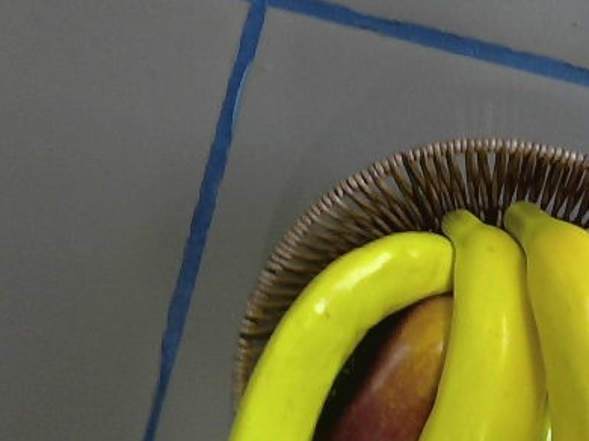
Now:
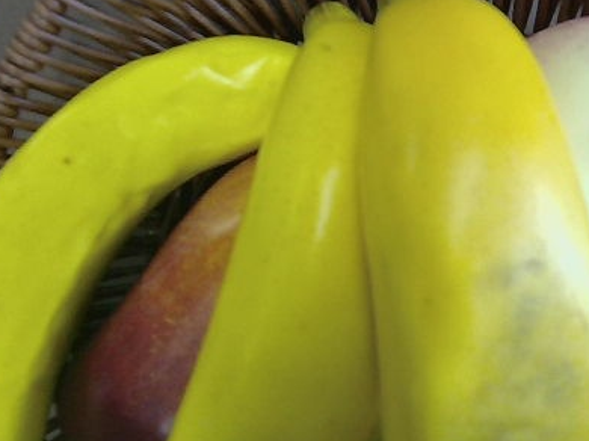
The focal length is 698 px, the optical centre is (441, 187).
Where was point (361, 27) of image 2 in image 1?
[500, 233]
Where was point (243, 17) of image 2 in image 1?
[403, 219]
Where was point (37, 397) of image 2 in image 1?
out of view
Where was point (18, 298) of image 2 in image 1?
[302, 399]
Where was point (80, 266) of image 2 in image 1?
[333, 377]
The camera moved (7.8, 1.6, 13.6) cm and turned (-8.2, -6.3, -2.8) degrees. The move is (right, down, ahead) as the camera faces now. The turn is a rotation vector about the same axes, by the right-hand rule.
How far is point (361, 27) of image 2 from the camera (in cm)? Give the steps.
In image 1: (500, 233)
Lens distortion: small
With the camera's turn undone = (500, 233) rotated by (8.2, 6.3, 2.8) degrees = (579, 138)
Parallax in x = 579 - 361 = 218 px
Pixels from centre = 579 - 441 = 138 px
Depth = (focal length · move right - pixels from centre · move ahead) / parallax = (698 · 7.8 - 138 · 13.6) / 218 = (5444.4 - 1876.8) / 218 = 3567.6 / 218 = 16.4 cm
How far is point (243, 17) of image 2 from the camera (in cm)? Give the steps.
In image 1: (403, 219)
Lens distortion: small
With the camera's turn undone = (403, 219) rotated by (8.2, 6.3, 2.8) degrees = (481, 119)
Parallax in x = 481 - 243 = 238 px
Pixels from centre = 481 - 441 = 40 px
Depth = (focal length · move right - pixels from centre · move ahead) / parallax = (698 · 7.8 - 40 · 13.6) / 238 = (5444.4 - 544) / 238 = 4900.4 / 238 = 20.6 cm
